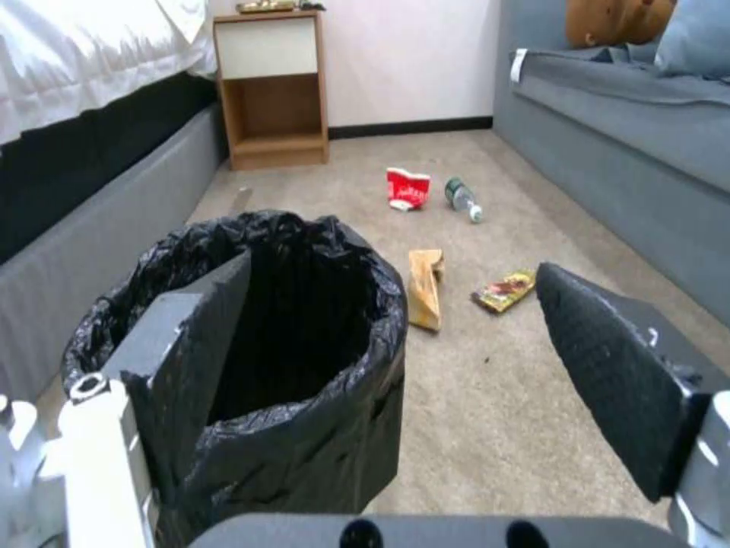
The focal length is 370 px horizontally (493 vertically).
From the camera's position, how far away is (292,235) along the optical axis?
416 mm

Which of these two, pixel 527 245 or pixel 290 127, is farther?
pixel 290 127

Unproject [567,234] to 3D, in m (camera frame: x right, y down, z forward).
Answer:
(0.554, -0.082, 1.018)

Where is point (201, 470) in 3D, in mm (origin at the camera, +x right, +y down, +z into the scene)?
(-92, 83, 207)

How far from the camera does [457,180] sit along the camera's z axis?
1147 millimetres

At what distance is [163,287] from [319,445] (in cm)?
23.3

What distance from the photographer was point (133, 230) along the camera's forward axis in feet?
2.917

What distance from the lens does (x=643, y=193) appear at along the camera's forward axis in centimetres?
86.8

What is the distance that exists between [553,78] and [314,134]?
0.939 meters

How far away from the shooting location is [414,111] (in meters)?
1.828

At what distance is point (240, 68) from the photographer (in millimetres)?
1404

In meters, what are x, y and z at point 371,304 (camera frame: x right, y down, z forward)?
(0.006, 0.022, 0.359)

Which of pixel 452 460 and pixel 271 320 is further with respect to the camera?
pixel 452 460

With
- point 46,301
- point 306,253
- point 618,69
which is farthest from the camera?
point 618,69

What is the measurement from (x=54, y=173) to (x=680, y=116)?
4.003 ft

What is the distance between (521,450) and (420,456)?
0.145 meters

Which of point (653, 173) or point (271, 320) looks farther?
point (653, 173)

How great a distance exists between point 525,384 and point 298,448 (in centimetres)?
51.0

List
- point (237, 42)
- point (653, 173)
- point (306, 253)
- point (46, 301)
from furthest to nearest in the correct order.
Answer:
point (237, 42) → point (653, 173) → point (46, 301) → point (306, 253)

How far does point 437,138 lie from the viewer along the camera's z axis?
5.884 feet

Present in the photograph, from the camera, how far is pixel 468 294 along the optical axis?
82.7cm

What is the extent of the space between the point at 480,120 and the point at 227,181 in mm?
1227

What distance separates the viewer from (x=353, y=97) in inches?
70.47
